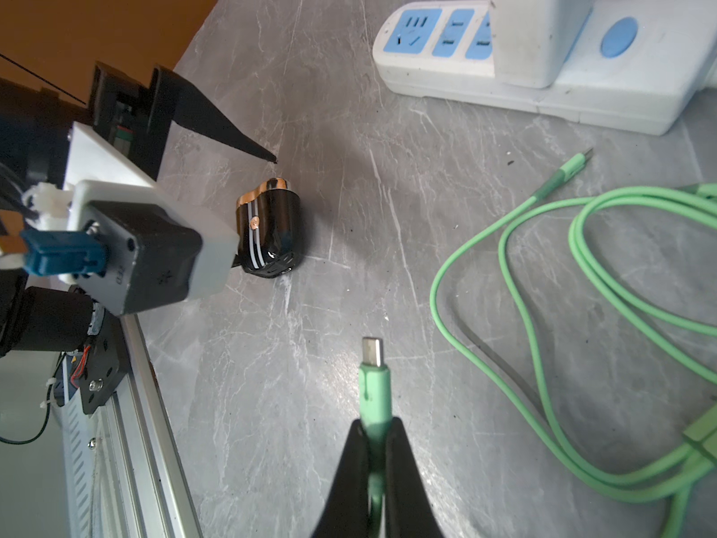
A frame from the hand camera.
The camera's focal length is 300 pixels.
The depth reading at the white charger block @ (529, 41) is 130 mm.
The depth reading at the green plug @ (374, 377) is 85 mm.
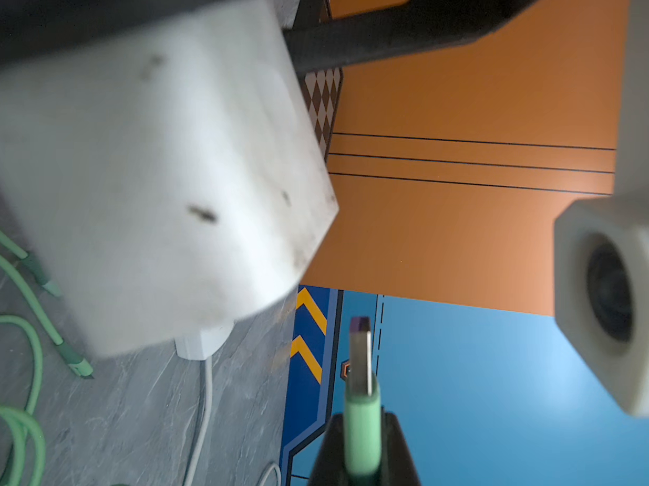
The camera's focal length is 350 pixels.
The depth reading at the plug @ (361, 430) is 72 mm.
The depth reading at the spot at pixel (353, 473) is 74 mm.
